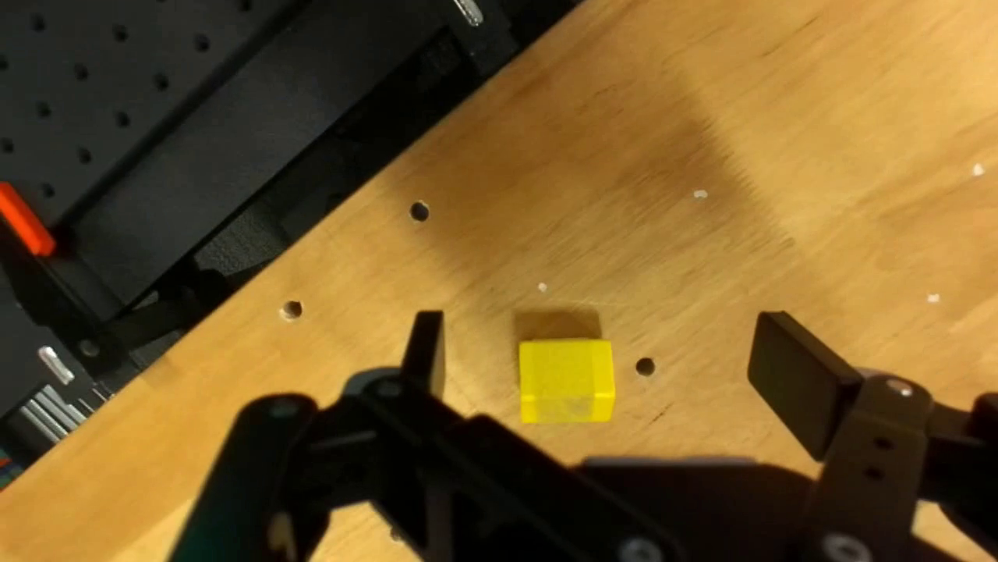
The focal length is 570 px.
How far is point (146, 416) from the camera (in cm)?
30.0
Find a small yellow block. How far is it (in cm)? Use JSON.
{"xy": [566, 365], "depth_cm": 24.6}
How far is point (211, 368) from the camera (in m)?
0.292
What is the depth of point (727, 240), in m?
0.263
